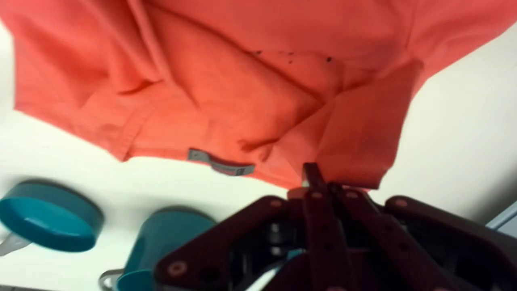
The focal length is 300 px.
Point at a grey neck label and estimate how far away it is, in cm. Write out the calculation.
Location: (220, 163)
Edge pixels: (187, 155), (252, 173)
Apparent span = √((252 − 187)² + (173 − 155)²) = 67 px
True span ≈ 6.5 cm
Depth = focal length × true span / apparent span = 300 × 6.5 / 67 = 29.1 cm
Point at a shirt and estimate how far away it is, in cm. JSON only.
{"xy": [226, 81], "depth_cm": 21.7}
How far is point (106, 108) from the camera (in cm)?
25.6
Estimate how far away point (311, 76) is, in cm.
22.5
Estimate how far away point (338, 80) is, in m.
0.22
